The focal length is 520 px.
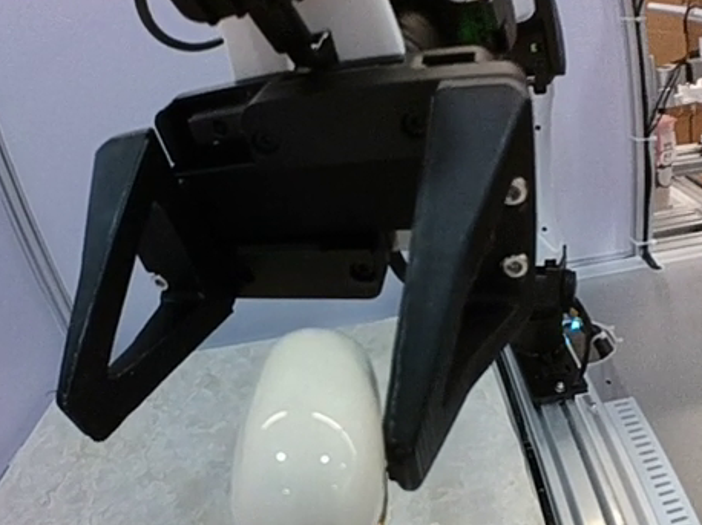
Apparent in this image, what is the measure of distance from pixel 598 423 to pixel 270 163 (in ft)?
1.690

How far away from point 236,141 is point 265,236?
3.1cm

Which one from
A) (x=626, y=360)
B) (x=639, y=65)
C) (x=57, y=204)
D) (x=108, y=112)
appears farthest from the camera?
(x=57, y=204)

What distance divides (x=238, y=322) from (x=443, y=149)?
797mm

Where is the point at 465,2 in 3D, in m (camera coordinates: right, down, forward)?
(0.054, -0.119, 0.216)

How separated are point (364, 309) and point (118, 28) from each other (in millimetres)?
587

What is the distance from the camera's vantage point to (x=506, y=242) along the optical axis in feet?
0.390

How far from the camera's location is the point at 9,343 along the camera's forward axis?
28.19 inches

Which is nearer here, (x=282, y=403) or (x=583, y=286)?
(x=282, y=403)

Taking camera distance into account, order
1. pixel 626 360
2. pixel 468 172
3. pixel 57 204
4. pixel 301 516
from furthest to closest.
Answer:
pixel 57 204 → pixel 626 360 → pixel 468 172 → pixel 301 516

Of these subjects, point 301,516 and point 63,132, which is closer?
point 301,516

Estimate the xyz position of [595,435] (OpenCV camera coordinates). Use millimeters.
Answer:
(262, 178, 493)

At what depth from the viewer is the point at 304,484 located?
62mm

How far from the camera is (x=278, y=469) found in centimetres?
6.4

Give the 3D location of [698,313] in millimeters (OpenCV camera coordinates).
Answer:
(493, 63, 627)

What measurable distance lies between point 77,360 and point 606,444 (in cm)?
52.6

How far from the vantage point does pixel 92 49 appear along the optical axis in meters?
0.685

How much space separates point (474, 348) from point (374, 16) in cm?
8.9

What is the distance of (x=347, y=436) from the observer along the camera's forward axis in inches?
2.72

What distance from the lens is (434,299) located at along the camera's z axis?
0.274 ft

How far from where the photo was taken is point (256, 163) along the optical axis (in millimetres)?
133

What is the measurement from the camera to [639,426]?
48.7cm

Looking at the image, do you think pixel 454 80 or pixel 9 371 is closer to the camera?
pixel 454 80
